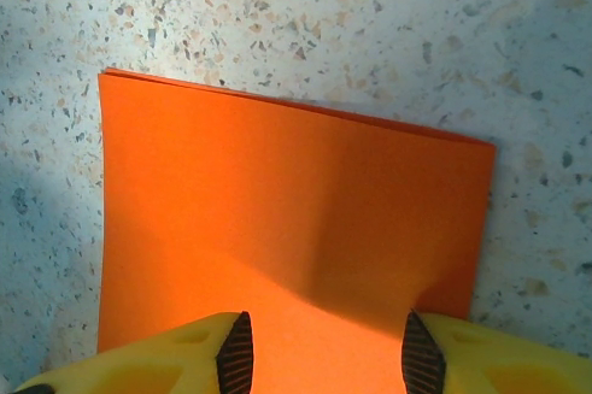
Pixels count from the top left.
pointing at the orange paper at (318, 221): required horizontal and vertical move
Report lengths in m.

Left by 0.002 m; up by 0.018 m.

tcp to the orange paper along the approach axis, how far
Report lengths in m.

~0.014 m.

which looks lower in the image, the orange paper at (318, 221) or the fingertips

The fingertips.

